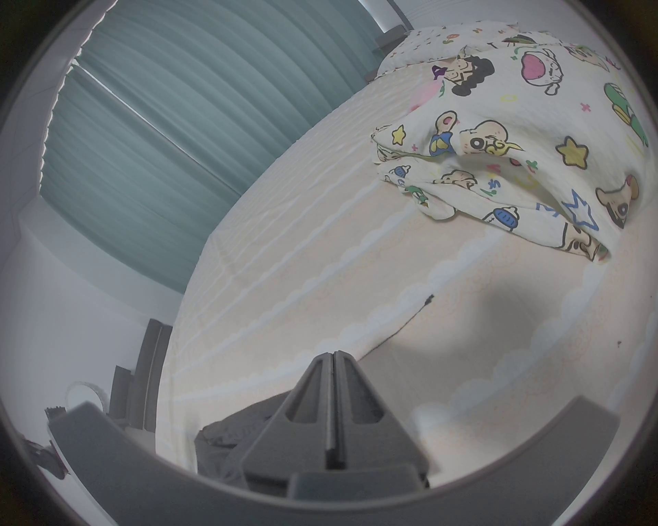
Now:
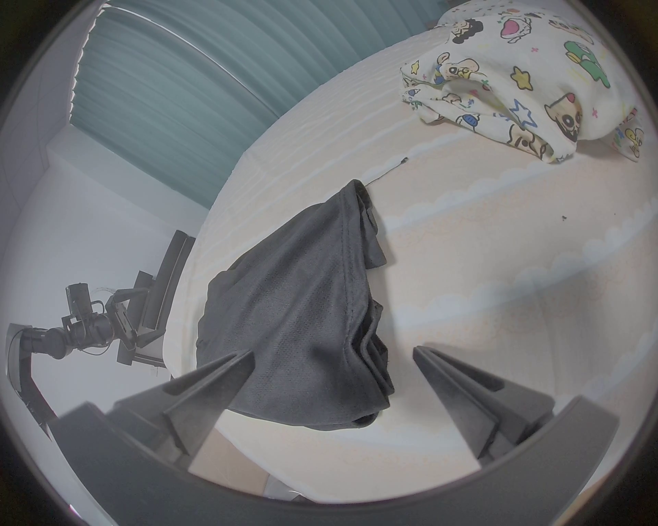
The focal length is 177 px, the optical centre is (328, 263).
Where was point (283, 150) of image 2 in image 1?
[248, 246]
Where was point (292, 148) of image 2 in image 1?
[257, 246]
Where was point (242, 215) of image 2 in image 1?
[214, 336]
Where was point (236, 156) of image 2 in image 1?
[204, 237]
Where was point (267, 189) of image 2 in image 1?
[236, 305]
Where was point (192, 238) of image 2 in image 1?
[168, 328]
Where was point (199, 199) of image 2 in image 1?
[170, 283]
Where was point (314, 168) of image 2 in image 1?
[290, 289]
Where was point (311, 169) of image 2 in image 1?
[287, 290]
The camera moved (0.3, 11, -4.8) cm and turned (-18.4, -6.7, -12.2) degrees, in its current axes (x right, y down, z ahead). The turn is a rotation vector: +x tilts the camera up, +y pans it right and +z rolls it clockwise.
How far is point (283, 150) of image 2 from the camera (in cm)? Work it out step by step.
Same point in image 1: (248, 246)
Lens distortion: too large to triangulate
Depth: about 43.8 cm
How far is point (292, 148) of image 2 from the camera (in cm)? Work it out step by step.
Same point in image 1: (257, 246)
Lens distortion: too large to triangulate
Depth: about 39.9 cm
